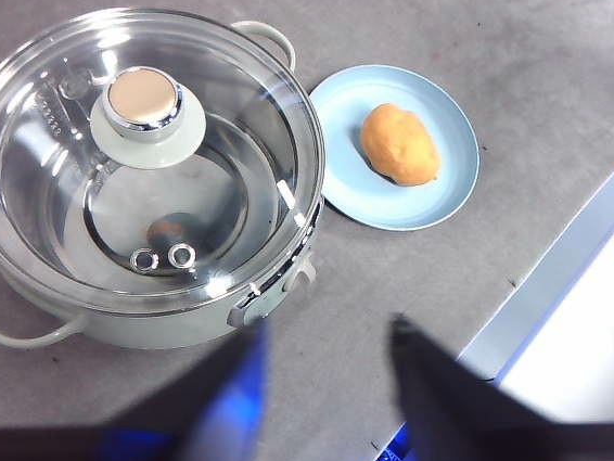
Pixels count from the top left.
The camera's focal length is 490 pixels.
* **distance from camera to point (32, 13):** 21.1 in
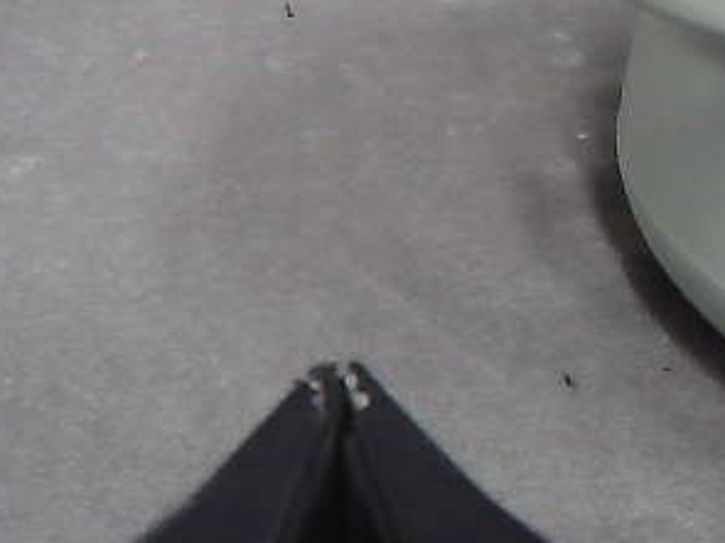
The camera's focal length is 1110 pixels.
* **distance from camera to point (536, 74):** 17.7 in
